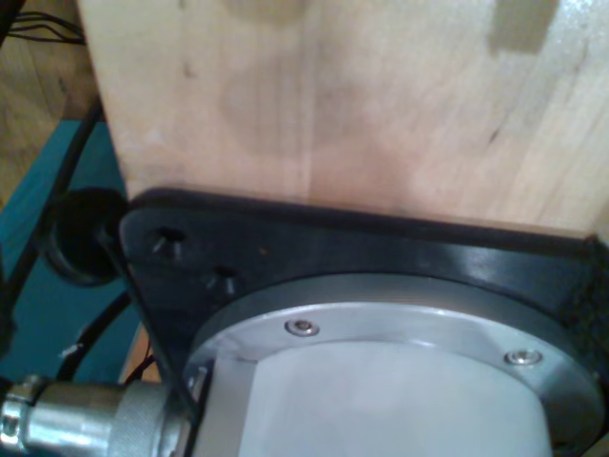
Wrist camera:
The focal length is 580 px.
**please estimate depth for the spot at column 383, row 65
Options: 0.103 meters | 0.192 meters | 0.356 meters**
0.103 meters

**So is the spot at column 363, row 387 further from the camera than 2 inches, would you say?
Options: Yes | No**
Yes

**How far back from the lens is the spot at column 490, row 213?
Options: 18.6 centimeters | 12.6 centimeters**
12.6 centimeters

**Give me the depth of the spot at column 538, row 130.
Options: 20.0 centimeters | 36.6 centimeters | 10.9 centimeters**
10.9 centimeters

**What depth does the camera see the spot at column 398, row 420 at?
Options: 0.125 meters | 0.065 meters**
0.125 meters

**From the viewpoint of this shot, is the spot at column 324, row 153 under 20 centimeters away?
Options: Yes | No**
Yes

